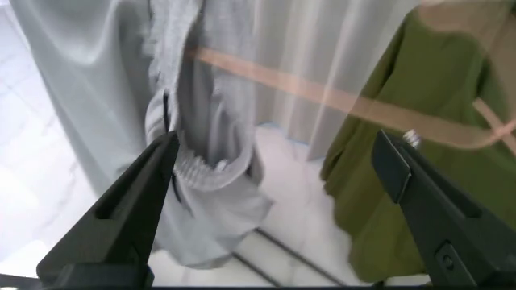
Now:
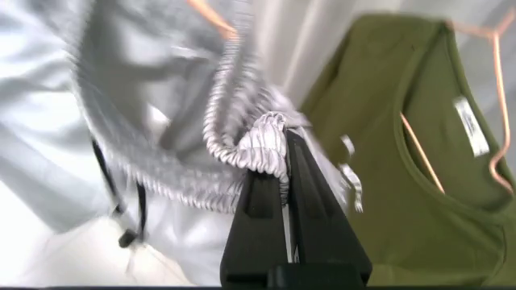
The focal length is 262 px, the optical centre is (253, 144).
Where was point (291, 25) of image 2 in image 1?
[329, 32]
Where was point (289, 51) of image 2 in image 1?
[328, 57]
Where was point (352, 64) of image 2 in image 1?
[410, 56]
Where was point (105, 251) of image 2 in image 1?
[164, 263]
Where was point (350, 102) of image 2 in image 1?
[411, 94]
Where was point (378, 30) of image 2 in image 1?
[437, 18]
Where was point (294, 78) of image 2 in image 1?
[336, 83]
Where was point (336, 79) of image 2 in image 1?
[392, 74]
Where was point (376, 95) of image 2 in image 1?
[442, 83]
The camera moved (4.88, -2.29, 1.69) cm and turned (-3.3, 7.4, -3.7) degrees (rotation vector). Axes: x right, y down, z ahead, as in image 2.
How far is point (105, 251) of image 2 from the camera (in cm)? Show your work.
In image 1: (164, 263)
Lens distortion: small
With the camera's turn undone = (164, 263) rotated by (3.3, -7.4, 3.7) degrees = (120, 244)
Shift in x = 120 - 105 = 15 px
Pixels from centre = 120 - 253 = -133 px
Depth = (focal length · move right - pixels from centre · move ahead) / shift = (262 · 4.88 - (-133) · 1.69) / 15 = (1278.56 - (-224.77)) / 15 = 1503.33 / 15 = 100.2 cm
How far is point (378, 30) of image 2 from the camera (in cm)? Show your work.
In image 1: (437, 18)
Lens distortion: too large to triangulate
Depth by eye ≈ 38.9 cm
